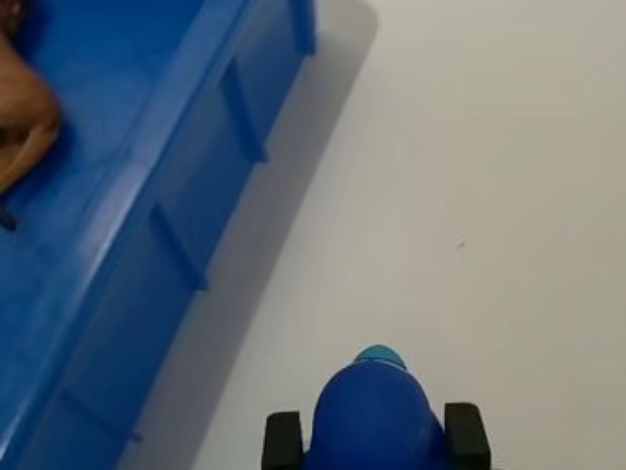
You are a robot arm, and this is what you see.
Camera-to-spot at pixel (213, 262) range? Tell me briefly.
Approximately 22.1 centimeters.
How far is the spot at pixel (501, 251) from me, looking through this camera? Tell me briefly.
I'd estimate 21.6 centimeters.
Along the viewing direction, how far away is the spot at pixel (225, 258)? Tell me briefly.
Maybe 22.2 centimeters.
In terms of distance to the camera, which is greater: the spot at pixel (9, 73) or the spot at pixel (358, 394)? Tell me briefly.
That's the spot at pixel (9, 73).
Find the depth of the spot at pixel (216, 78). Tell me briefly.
17.1 centimeters from the camera.
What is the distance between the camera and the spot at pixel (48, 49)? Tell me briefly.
Estimated at 26.0 centimeters.
